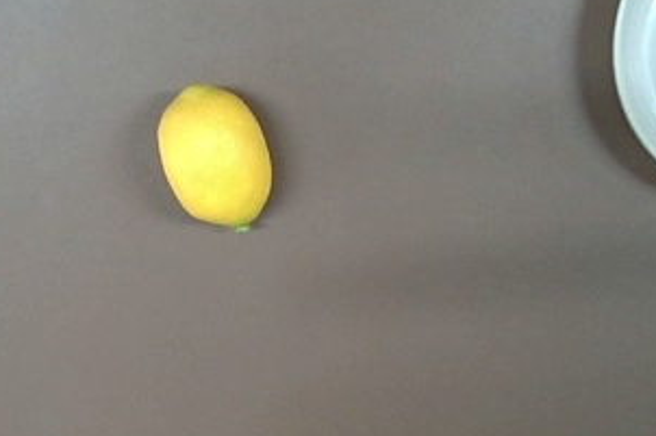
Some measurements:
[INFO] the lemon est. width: 0.062 metres.
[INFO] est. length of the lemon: 0.088 metres.
